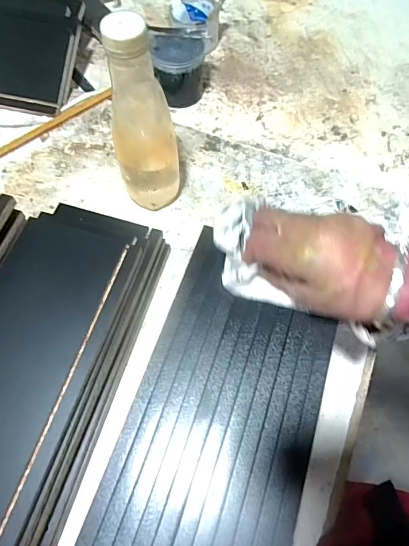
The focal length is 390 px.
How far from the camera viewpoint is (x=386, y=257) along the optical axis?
274 mm

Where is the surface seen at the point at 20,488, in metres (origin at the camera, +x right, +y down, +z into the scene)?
(-0.150, 0.176, 0.319)

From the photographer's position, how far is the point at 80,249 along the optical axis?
426 millimetres

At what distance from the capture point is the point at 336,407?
416mm

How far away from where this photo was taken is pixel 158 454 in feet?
0.896

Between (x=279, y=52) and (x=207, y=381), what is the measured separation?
638mm

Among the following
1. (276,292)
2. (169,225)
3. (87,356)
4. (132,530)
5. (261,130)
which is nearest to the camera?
(132,530)

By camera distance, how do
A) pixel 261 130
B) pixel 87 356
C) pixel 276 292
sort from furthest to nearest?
pixel 261 130 → pixel 87 356 → pixel 276 292

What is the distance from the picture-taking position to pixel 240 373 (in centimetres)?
29.8

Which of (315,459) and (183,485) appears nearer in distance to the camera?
(183,485)

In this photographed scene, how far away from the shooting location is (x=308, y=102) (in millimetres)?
639

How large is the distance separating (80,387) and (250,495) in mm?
178

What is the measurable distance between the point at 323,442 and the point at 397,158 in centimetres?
42.8

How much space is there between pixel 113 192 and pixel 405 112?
0.483 m

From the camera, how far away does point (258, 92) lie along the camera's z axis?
2.127 ft

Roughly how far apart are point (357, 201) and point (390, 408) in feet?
3.205

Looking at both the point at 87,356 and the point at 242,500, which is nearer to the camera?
the point at 242,500

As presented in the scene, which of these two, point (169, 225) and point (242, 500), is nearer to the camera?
point (242, 500)

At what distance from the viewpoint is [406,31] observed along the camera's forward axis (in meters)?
0.728

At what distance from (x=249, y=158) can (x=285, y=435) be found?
0.404 m

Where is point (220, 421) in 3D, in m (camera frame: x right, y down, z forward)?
(0.011, 0.108, 0.283)

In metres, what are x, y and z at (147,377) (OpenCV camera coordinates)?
(-0.043, 0.079, 0.293)

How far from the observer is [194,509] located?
26.0 centimetres
